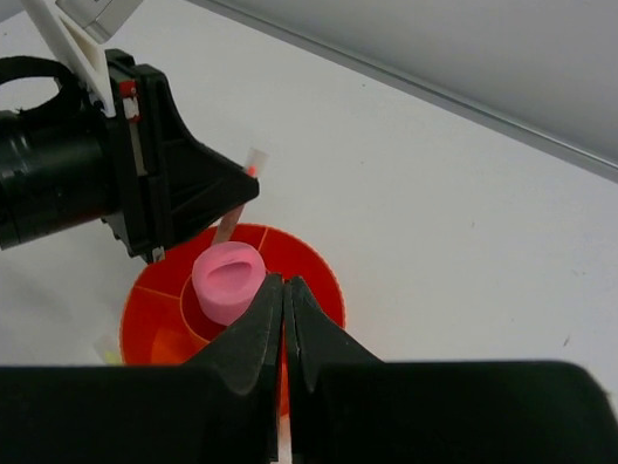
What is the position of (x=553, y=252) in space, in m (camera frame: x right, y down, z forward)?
(0.237, 0.020, 0.455)

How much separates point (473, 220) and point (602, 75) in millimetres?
238

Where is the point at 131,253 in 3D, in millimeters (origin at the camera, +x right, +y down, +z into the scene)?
(-93, 11, 238)

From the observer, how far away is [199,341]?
0.879 ft

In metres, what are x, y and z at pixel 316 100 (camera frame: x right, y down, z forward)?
(0.009, -0.164, 0.571)

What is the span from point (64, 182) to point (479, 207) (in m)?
0.40

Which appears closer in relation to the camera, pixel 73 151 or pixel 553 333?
pixel 73 151

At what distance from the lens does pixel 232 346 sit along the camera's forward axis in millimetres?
87

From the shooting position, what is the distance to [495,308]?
0.42m

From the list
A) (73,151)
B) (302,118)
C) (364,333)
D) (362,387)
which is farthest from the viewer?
(302,118)

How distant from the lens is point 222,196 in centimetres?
28.8

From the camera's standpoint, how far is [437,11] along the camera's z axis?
0.57m

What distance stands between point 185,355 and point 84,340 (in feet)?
0.35

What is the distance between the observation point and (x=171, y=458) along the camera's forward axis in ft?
0.10

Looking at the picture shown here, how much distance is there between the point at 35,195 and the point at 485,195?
426mm

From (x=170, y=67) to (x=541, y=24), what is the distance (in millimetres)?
455

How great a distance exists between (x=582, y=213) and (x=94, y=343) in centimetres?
48.8

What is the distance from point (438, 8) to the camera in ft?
1.87

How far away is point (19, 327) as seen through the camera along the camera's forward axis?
1.269 ft

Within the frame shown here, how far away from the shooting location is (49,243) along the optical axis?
0.44m

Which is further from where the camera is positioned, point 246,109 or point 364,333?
point 246,109

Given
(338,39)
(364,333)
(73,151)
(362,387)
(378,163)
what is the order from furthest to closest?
(338,39) > (378,163) > (364,333) > (73,151) > (362,387)

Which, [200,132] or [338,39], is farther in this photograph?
[338,39]
